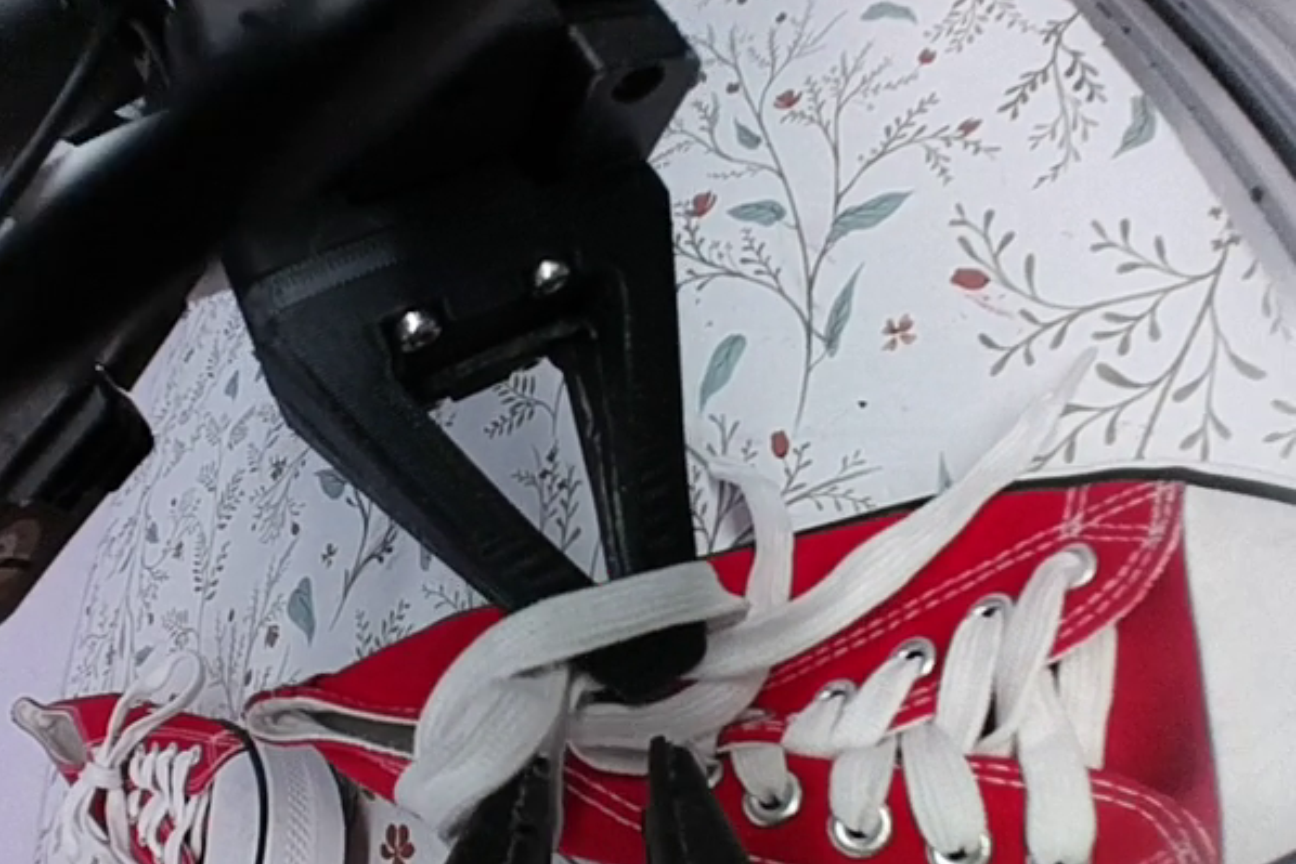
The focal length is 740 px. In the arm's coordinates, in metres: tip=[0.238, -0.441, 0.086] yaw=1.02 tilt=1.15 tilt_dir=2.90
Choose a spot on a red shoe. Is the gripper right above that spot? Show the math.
Red shoe: pixel (219, 823)
Going straight down, the gripper lands at: (797, 797)
Error right in the image ≈ -0.172 m
Error up in the image ≈ -0.013 m
Image right, in the arm's axes = (cos(yaw), sin(yaw)) = (cos(1.02), sin(1.02)) = (0.523, 0.852)
Image up, in the arm's axes = (-sin(yaw), cos(yaw)) = (-0.852, 0.523)
Move = error right × image right + error up × image up = -0.172 × (0.523, 0.852) + (-0.013) × (-0.852, 0.523) = (-0.079, -0.153) m
New position = tip + move = (0.238, -0.441) + (-0.079, -0.153) = (0.159, -0.594) m
Distance to move = √((-0.079)² + (-0.153)²) = 0.172 m
Lined up (within 0.02 m)? 0.172 ≥ 0.02, so no
